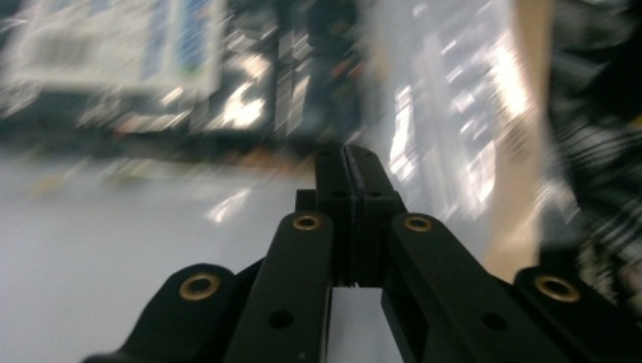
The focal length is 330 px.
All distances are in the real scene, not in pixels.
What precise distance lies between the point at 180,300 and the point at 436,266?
0.048 metres

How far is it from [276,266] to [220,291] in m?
0.011

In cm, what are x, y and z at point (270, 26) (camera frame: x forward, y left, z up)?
(15.5, 2.3, 7.3)

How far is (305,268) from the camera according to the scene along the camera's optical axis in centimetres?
6.4

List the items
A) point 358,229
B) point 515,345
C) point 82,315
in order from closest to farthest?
point 515,345, point 358,229, point 82,315

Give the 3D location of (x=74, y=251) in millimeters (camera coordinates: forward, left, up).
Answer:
(125, 94, -27)

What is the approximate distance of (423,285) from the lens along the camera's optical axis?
0.062 metres

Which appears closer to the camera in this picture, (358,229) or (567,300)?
(567,300)

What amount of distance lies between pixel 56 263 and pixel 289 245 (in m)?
0.108

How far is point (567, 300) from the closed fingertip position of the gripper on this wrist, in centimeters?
6.5

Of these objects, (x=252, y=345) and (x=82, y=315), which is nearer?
(x=252, y=345)

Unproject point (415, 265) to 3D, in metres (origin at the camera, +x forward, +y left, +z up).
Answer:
(0.064, -0.019, -0.017)

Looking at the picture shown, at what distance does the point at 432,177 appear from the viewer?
15.2 cm

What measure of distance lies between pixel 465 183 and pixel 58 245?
0.570ft

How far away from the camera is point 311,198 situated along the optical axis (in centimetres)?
9.6

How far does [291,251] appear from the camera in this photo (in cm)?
6.9

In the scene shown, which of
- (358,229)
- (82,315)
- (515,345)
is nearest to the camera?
(515,345)

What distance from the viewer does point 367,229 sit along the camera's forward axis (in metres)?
0.085

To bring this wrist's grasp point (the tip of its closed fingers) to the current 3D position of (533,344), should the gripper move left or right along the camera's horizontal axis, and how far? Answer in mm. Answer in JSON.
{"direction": "right", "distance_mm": 21}

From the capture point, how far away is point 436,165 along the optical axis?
0.155 metres

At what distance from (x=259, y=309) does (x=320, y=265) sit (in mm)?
15

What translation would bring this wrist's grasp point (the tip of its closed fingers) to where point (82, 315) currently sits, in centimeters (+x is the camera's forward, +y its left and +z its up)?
(0.5, 9.6, -4.2)

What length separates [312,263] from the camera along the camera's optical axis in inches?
2.58

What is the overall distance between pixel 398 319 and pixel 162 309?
0.051 m

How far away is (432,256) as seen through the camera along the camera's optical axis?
0.067 m

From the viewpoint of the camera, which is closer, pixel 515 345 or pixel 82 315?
pixel 515 345
